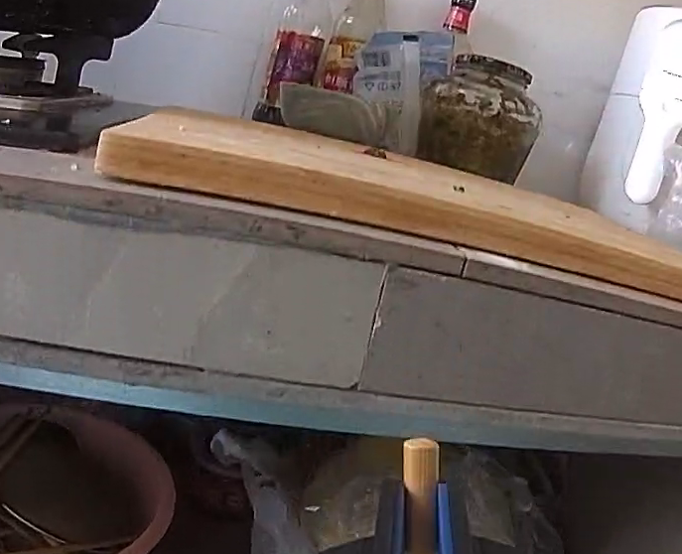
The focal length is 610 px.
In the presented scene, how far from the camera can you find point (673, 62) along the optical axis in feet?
1.904

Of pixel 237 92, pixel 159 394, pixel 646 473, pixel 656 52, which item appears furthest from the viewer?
pixel 237 92

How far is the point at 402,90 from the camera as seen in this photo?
25.84 inches

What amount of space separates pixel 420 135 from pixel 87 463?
488mm

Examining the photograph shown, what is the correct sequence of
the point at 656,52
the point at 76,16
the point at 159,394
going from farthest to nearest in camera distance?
the point at 656,52 → the point at 76,16 → the point at 159,394

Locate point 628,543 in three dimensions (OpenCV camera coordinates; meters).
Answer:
(0.300, 0.278, 0.545)

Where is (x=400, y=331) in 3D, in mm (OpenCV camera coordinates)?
(26, 23, 261)

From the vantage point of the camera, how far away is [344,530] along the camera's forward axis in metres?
0.492

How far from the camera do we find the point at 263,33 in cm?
74.7

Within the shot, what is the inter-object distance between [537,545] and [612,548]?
85 millimetres

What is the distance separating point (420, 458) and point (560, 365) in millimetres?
188

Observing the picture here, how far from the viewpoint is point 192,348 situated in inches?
9.69

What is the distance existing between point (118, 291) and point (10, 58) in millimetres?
354

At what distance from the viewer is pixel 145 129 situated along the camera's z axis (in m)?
0.264

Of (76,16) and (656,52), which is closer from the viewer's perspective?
(76,16)

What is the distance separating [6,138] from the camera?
0.279 m

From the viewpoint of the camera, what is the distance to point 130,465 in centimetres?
58.5

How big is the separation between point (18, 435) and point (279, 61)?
51.7 centimetres

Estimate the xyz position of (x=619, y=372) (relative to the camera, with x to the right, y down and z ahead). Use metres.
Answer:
(0.144, 0.048, 0.289)

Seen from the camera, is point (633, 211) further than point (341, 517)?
Yes

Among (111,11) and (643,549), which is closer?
(111,11)

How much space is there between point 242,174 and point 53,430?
1.552 ft

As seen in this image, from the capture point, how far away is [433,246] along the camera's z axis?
258mm
